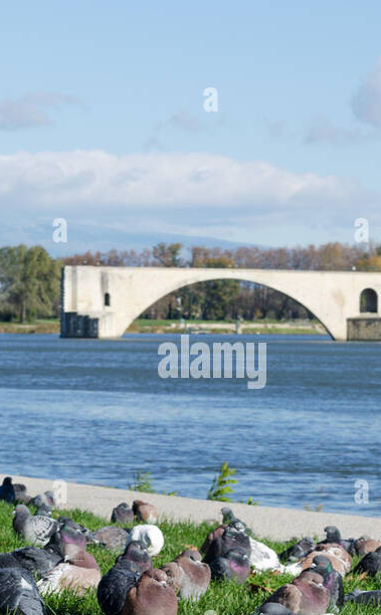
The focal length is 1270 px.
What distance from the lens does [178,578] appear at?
8115mm

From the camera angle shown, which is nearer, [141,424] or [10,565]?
[10,565]

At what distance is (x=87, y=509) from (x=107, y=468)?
11.9 metres

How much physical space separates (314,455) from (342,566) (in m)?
22.4

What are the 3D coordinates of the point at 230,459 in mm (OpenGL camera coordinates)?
(949, -3600, -29827)

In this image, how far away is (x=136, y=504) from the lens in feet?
42.1

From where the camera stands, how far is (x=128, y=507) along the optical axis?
12.9 meters

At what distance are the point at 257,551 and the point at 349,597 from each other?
1.28 m

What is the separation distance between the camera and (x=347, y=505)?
2123 centimetres

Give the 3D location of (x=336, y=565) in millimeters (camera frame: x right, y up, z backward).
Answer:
(1076, -1903, -9251)

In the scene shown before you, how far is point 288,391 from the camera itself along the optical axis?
61298 millimetres

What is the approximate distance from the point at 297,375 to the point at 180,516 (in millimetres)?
62539

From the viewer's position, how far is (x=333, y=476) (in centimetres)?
2655

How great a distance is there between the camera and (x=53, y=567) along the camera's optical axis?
8.52m

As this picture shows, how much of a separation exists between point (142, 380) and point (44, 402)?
20.7m

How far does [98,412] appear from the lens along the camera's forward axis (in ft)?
144

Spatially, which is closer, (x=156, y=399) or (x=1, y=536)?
(x=1, y=536)

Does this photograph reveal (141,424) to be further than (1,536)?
Yes

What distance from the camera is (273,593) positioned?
776cm

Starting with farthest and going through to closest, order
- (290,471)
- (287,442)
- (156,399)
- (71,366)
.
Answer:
(71,366) → (156,399) → (287,442) → (290,471)

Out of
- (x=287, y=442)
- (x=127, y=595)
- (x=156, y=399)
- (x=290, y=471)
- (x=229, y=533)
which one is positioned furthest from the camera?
(x=156, y=399)

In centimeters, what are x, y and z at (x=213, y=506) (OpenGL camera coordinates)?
(28, -241, -1521)

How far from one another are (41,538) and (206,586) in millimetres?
2366
